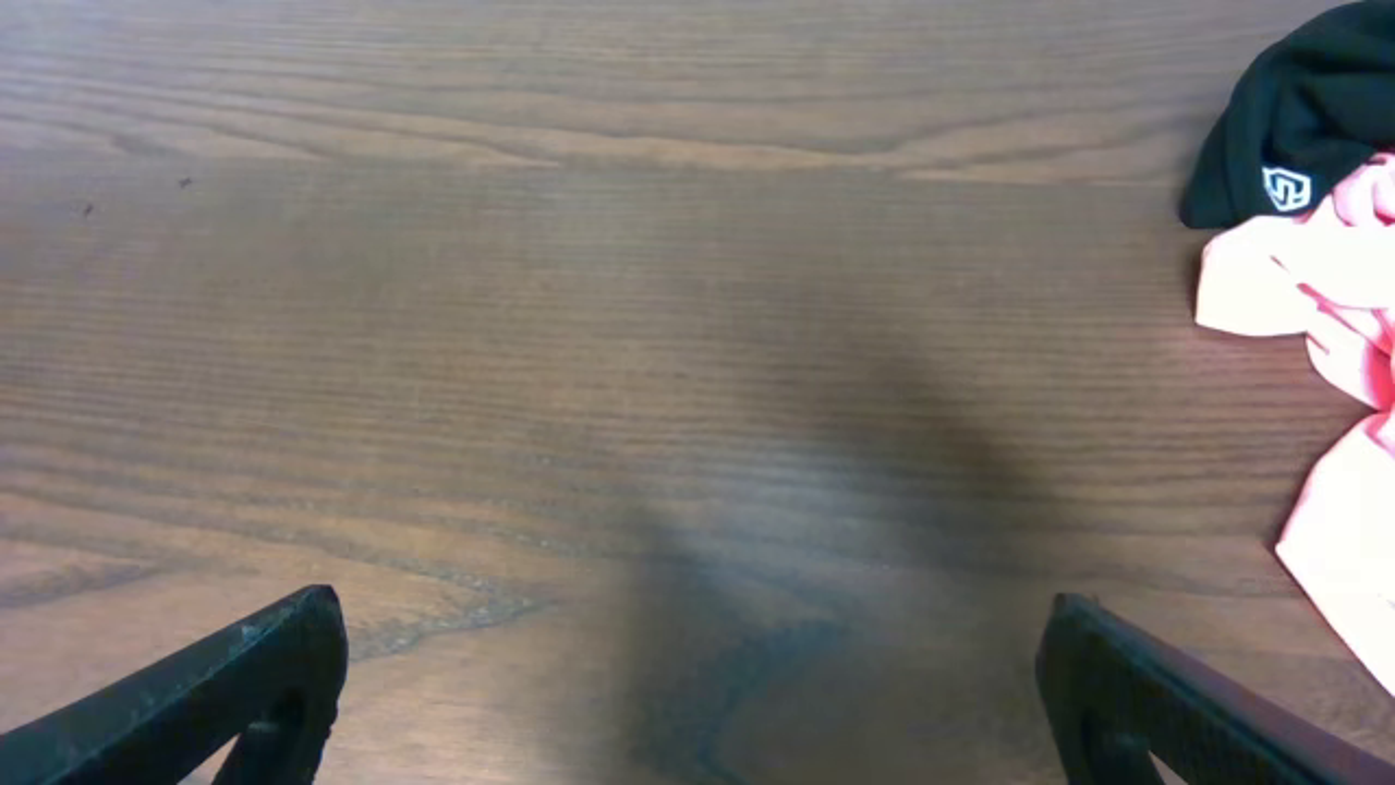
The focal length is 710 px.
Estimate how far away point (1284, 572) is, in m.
0.20
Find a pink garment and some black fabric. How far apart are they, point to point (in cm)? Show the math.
Pink garment: at (1295, 271), depth ≈ 22.8 cm
Black fabric: at (1304, 123), depth ≈ 24.2 cm
Gap across the image ≈ 5.6 cm
Depth gap = 24.2 - 22.8 = 1.4 cm
Total distance = √(gap across the image² + depth gap²) = √(5.6² + 1.4²) = 5.8 cm
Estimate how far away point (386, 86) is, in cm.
33.1
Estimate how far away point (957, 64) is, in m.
0.33
